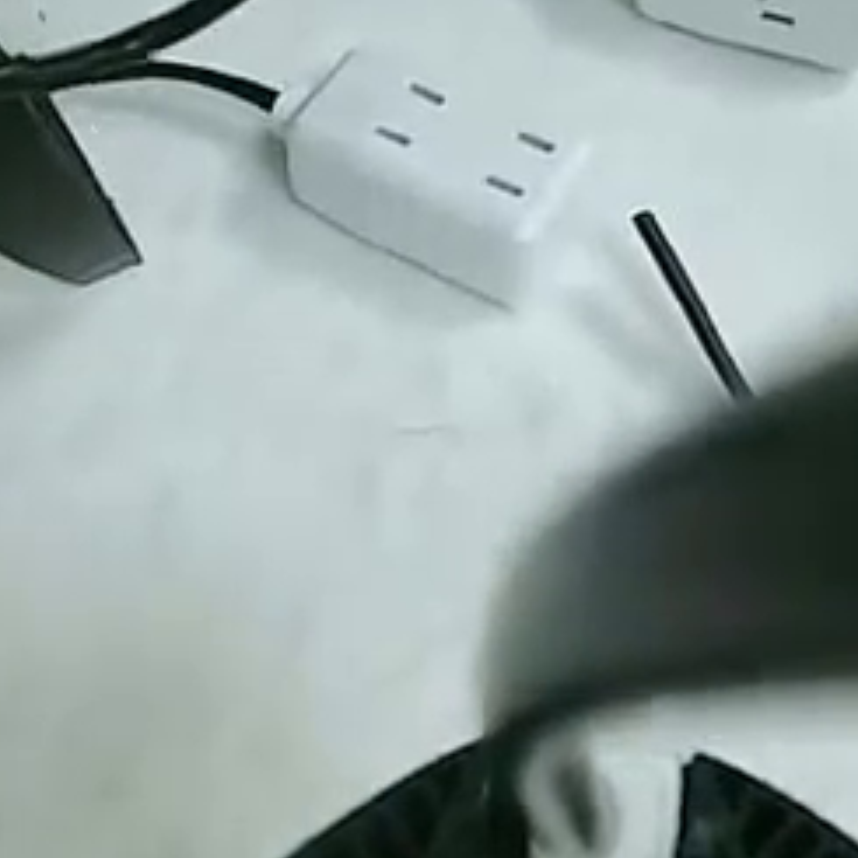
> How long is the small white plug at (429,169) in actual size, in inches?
2 inches or so.
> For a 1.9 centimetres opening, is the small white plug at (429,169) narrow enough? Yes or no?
no
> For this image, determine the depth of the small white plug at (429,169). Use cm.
It's 27 centimetres away.
